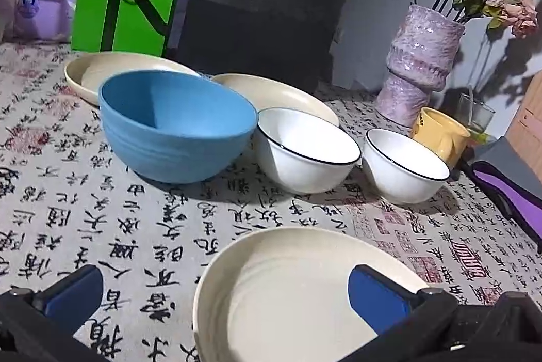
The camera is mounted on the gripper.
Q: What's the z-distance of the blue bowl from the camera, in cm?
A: 29.6 cm
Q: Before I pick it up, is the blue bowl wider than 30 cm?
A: no
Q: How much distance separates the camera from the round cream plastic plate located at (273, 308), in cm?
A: 26.0 cm
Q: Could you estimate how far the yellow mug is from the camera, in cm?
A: 53.6 cm
